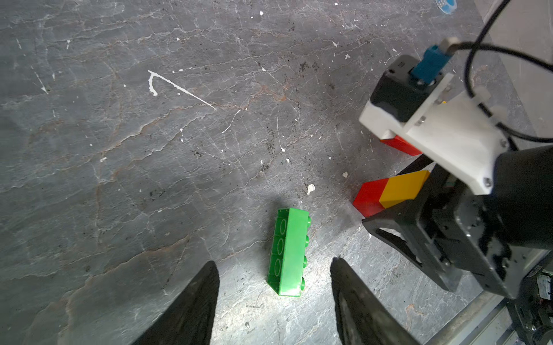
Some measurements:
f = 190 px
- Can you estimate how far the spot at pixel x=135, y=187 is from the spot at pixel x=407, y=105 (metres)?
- 0.212 metres
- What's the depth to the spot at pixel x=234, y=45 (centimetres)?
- Close to 22.1 centimetres.
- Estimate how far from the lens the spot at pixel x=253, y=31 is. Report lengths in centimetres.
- 23.5 centimetres from the camera.
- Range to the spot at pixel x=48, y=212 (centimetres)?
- That's 13.8 centimetres.
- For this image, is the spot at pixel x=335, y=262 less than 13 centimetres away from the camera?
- yes
